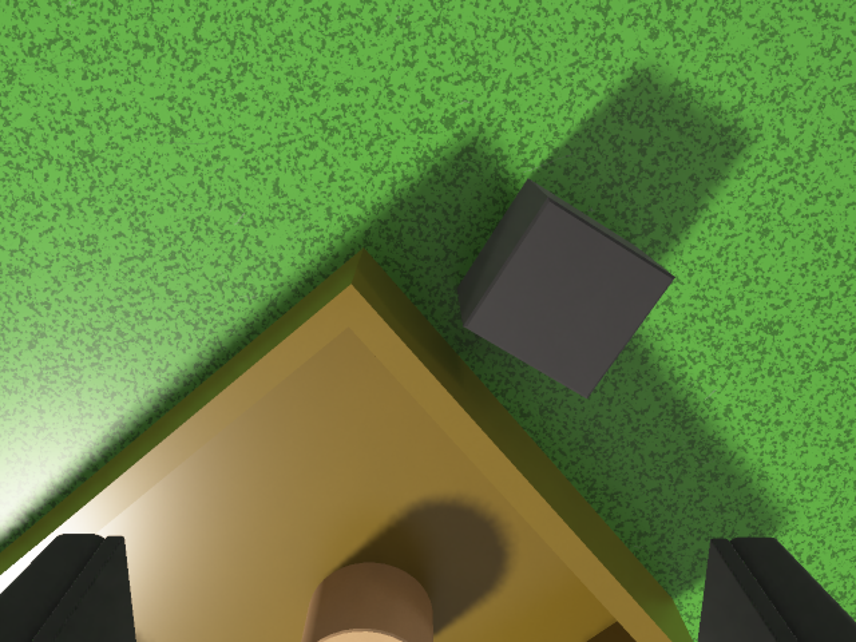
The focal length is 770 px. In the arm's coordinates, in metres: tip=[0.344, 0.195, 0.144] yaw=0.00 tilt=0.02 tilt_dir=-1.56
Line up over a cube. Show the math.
Cube: pixel (559, 289)
Spot straight below the gripper: (420, 306)
Error right in the picture ≈ 0.034 m
Error up in the picture ≈ 0.016 m
Picture right, in the arm's axes = (cos(yaw), sin(yaw)) = (cos(0.00), sin(0.00)) = (1.000, 0.000)
Picture up, in the arm's axes = (-sin(yaw), cos(yaw)) = (0.000, 1.000)
Move = error right × picture right + error up × picture up = 0.034 × (1.000, 0.000) + 0.016 × (0.000, 1.000) = (0.034, 0.016) m
New position = tip + move = (0.344, 0.195) + (0.034, 0.016) = (0.378, 0.211) m
Distance to move = √(0.034² + 0.016²) = 0.038 m
Lined up before the move (within 0.02 m)? 0.038 ≥ 0.02, so no
